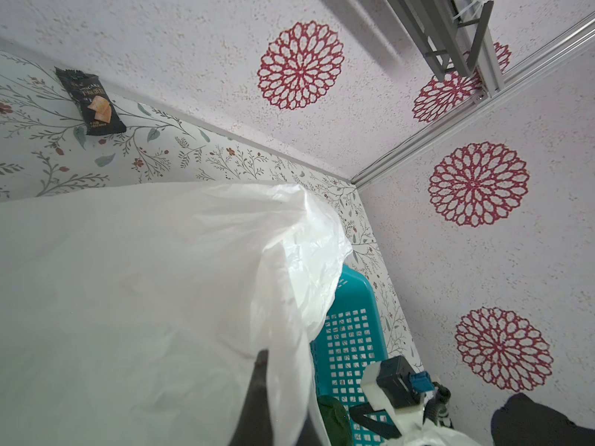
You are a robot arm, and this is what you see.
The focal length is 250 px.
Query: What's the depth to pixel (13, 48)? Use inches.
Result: about 11.5 in
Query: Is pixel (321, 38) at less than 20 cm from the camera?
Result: no
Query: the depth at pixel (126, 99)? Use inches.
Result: about 14.8 in
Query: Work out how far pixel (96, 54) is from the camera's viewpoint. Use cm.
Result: about 35.1 cm
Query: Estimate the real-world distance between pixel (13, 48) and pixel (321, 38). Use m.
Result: about 0.452 m
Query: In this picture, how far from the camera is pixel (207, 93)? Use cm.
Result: about 47.1 cm
